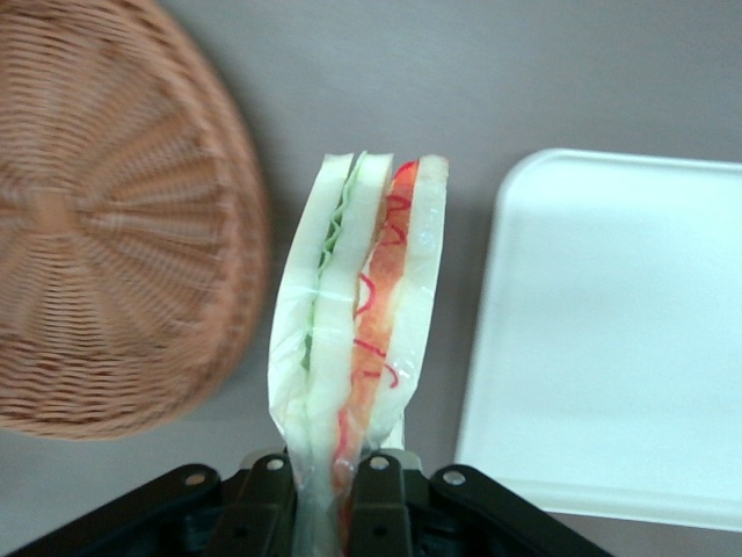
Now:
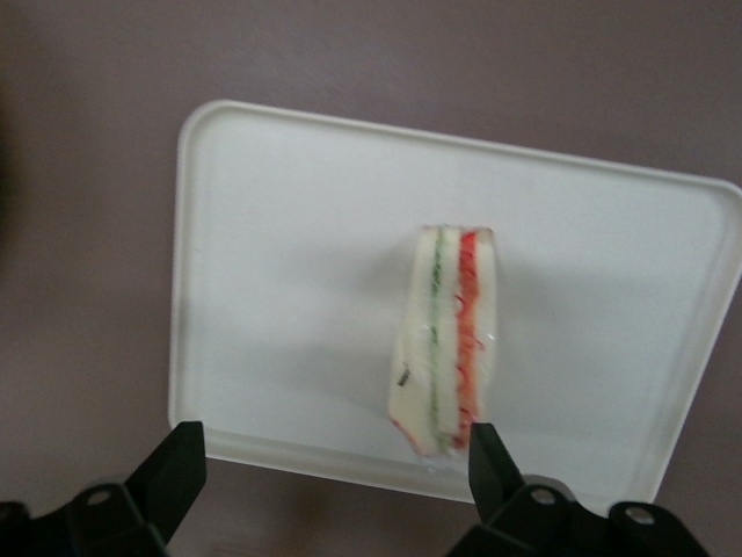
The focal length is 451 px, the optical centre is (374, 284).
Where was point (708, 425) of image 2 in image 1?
out of view
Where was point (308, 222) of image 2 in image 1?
[624, 267]
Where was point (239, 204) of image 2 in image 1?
[549, 254]
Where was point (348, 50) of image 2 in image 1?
[695, 80]
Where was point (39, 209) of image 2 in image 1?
hidden
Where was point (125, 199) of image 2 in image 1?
hidden
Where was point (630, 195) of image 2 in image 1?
out of view
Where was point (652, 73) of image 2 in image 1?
out of view
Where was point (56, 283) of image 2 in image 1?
hidden
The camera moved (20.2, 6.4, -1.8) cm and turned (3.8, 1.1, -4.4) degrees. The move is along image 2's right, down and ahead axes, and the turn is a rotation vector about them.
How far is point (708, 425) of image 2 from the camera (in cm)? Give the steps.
Match in image 1: out of view, so can't triangulate
Depth ≈ 33.1 cm
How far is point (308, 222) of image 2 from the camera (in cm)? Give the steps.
Match in image 1: (624, 267)
Lens distortion: small
Corrected for the turn = (624, 267) rotated by (-3.8, -1.1, 4.4) degrees = (612, 316)
Parallax in x = 612 - 308 = 304 px
Pixels from centre = 612 - 374 = 238 px
Depth = (focal length × move right - pixels from centre × move ahead) / parallax = (451 × 20.2 - 238 × (-1.8)) / 304 = (9110.2 - (-428.4)) / 304 = 9538.6 / 304 = 31.4 cm
